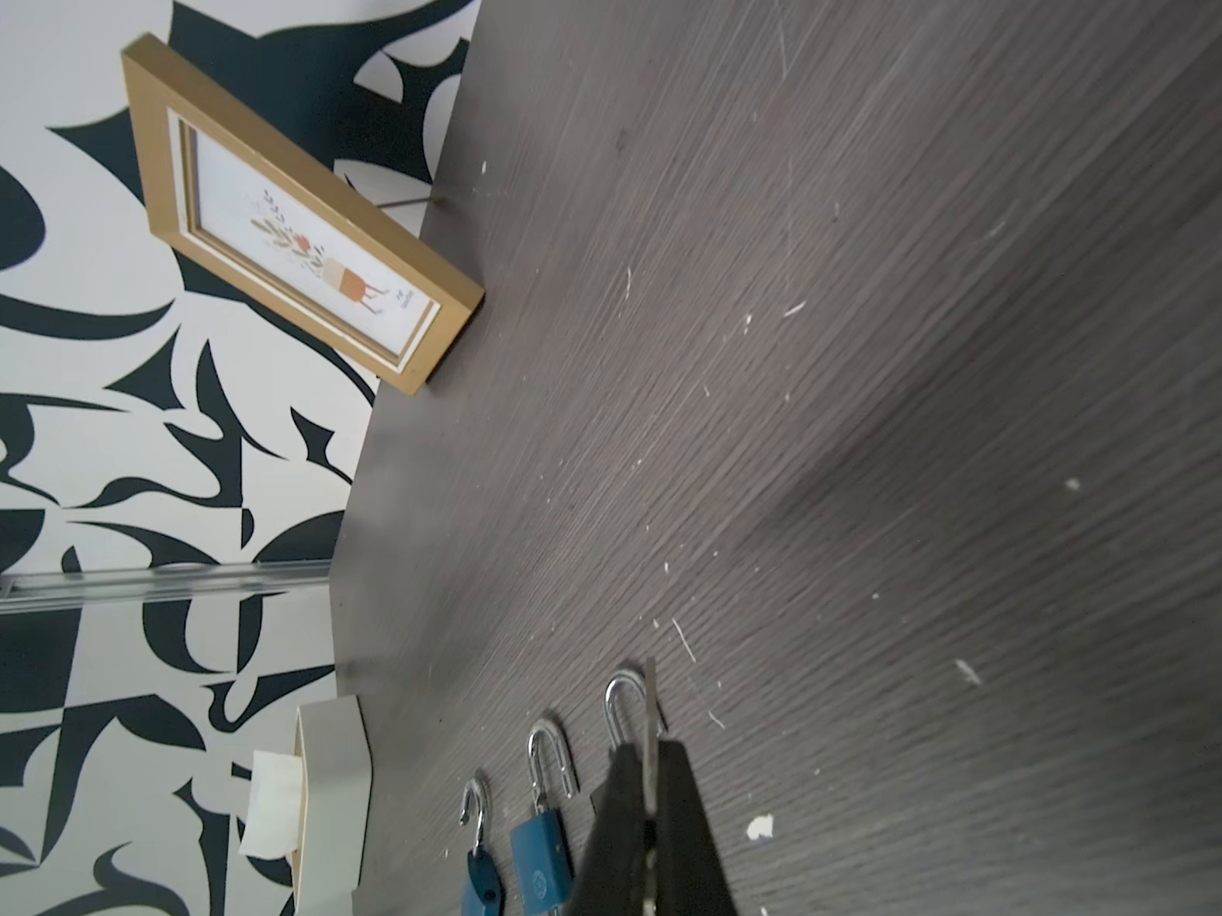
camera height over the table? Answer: 12.8 centimetres.
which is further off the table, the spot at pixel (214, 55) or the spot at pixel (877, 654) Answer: The spot at pixel (214, 55).
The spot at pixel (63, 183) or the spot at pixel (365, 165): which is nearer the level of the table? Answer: The spot at pixel (365, 165).
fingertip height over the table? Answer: 6.8 centimetres.
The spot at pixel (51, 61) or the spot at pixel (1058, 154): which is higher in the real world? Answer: The spot at pixel (51, 61).
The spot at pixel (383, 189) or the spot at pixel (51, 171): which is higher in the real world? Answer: The spot at pixel (51, 171).
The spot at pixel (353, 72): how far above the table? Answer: 6.2 centimetres.
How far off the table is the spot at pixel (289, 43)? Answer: 10.4 centimetres.
